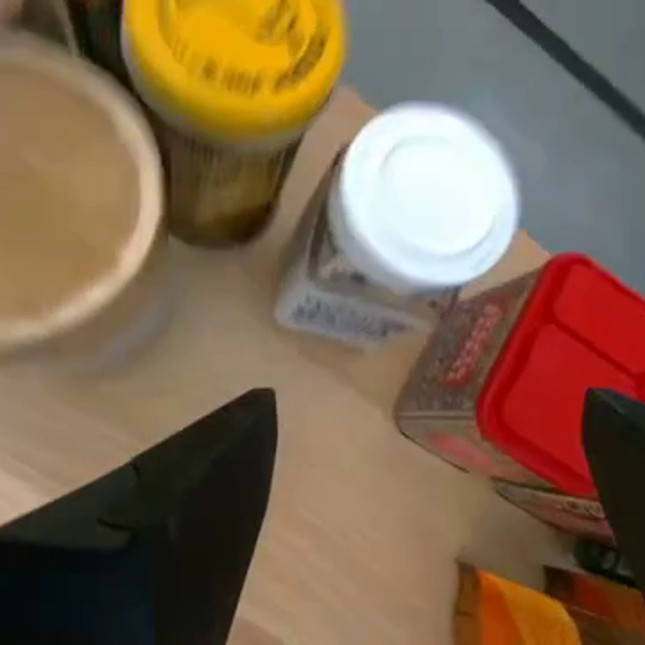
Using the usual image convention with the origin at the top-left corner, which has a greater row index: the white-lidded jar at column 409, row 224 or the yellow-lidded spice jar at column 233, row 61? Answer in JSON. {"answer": "the white-lidded jar"}
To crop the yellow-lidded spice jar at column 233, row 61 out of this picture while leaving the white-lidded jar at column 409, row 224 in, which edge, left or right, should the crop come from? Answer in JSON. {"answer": "left"}
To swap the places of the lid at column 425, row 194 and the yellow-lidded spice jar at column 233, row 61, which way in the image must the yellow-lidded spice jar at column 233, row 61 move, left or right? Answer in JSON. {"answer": "right"}
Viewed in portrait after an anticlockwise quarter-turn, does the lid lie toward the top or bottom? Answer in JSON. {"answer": "top"}
